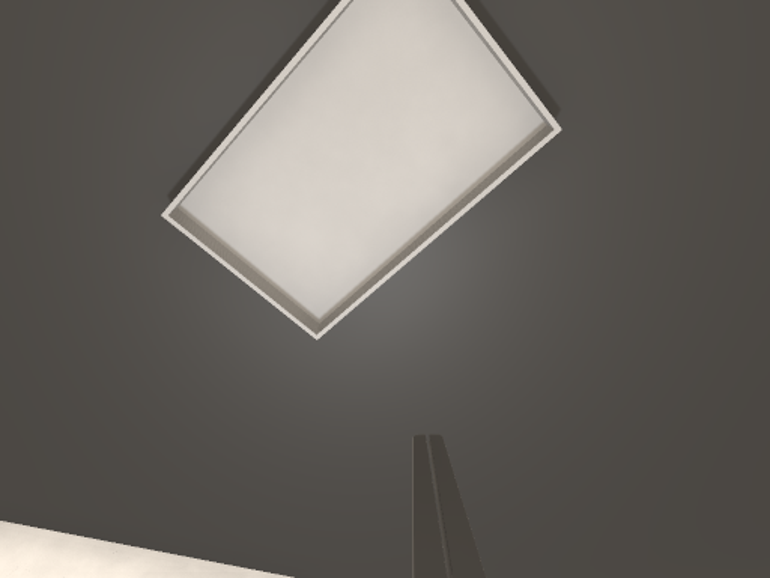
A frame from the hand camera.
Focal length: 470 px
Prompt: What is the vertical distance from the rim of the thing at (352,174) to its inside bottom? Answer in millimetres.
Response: 17 millimeters

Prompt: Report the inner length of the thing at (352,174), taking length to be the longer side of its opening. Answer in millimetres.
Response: 226 millimeters

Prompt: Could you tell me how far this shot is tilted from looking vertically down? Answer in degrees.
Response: 28 degrees

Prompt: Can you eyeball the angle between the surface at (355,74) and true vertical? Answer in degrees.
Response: 90 degrees

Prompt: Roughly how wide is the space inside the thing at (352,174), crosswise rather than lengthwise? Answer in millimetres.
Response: 139 millimeters

